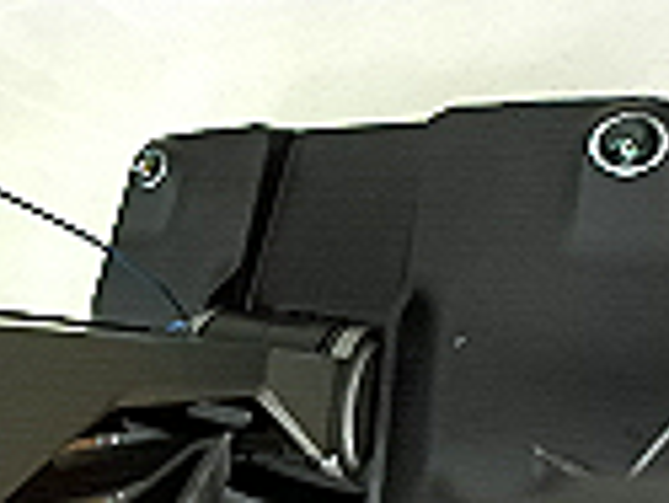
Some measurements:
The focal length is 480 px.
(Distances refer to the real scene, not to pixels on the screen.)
The vector from the spot at pixel (350, 441) to the spot at pixel (532, 339) has a length of 0.173 m.
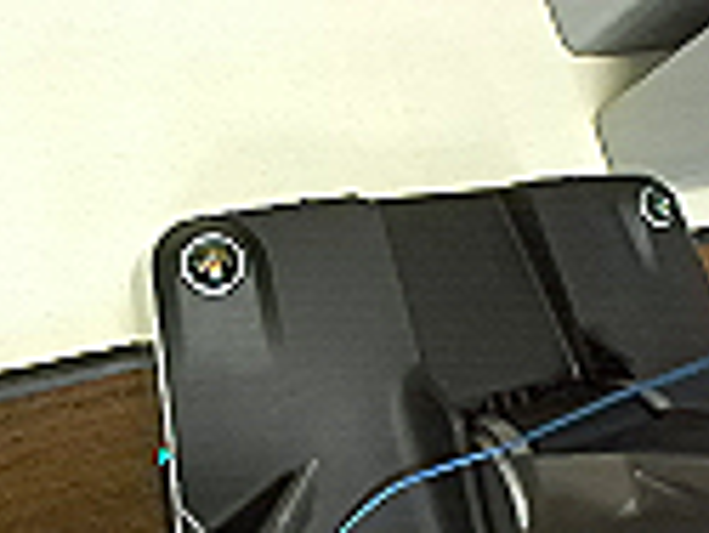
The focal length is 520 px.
The vector from the spot at pixel (598, 121) to the spot at pixel (445, 127) has a length of 0.331 m.
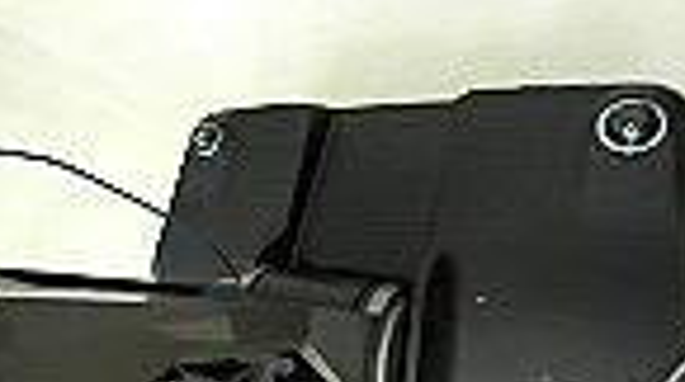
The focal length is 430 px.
The vector from the spot at pixel (295, 261) to the spot at pixel (281, 162) has a length of 0.137 m.
